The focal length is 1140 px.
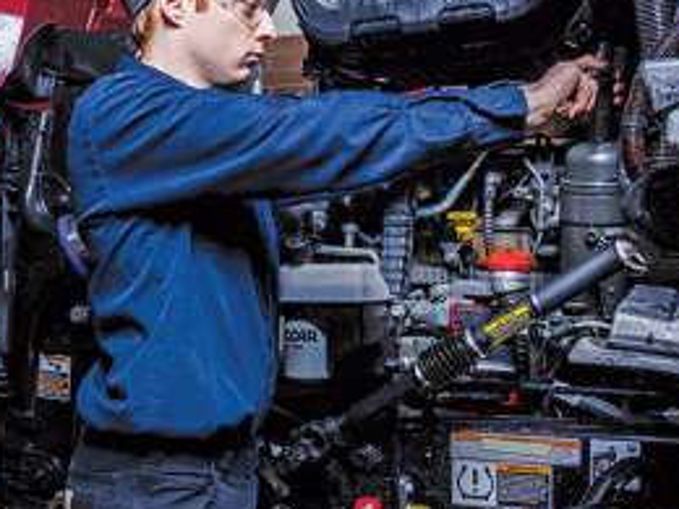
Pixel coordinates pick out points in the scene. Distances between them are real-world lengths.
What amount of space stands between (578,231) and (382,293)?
1.34ft

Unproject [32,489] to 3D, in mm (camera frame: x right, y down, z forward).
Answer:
(-738, 564, 2653)

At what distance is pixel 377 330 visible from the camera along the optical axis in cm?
239

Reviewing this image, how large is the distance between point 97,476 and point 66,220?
959 mm

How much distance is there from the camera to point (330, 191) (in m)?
1.63

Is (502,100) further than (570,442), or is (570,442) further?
(570,442)

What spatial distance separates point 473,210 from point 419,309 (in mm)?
256

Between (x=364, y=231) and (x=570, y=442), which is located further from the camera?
(x=364, y=231)

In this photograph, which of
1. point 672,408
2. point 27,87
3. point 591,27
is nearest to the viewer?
point 672,408

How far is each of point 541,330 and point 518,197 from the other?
13.7 inches

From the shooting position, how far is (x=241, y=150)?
1.61 meters

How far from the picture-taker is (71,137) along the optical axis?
180 cm

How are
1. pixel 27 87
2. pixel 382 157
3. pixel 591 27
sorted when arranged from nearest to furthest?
pixel 382 157
pixel 591 27
pixel 27 87

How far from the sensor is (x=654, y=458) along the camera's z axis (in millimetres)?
1634

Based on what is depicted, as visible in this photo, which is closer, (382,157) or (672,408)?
(382,157)

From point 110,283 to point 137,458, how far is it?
0.93ft

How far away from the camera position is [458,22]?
7.68ft

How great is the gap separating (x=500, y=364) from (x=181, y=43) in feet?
3.08

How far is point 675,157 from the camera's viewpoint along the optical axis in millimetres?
1521

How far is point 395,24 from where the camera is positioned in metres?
2.40

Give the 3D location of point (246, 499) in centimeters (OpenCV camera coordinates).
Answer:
(-15, 40, 185)

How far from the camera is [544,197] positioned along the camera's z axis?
7.99 feet

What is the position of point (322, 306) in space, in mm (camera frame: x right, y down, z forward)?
(-37, 109, 2357)
